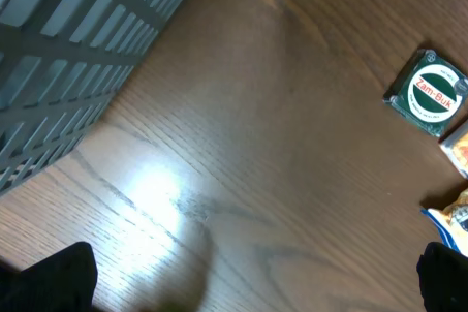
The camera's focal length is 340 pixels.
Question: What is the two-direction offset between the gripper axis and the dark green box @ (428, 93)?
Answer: Right by 17.0 centimeters, down by 2.7 centimeters.

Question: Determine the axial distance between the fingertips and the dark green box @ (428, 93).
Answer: 24.6 centimeters.

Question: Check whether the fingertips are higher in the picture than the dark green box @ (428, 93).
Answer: No.

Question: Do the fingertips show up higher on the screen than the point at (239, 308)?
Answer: Yes.

